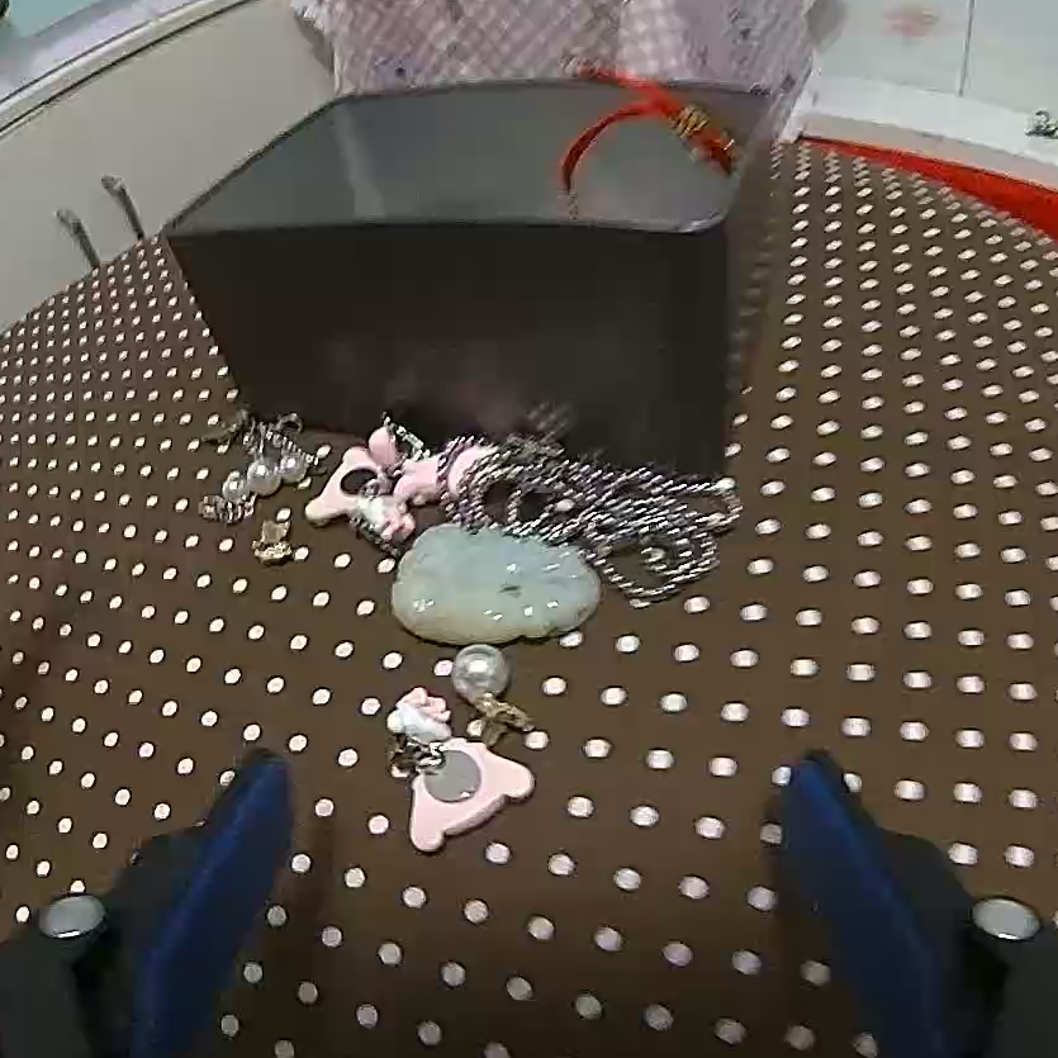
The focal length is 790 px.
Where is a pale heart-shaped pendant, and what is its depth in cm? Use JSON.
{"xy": [463, 793], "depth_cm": 13.6}
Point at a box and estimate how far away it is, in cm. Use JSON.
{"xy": [399, 261], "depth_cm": 15.9}
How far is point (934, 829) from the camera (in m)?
0.123
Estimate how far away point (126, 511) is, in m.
0.209
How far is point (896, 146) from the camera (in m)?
1.069
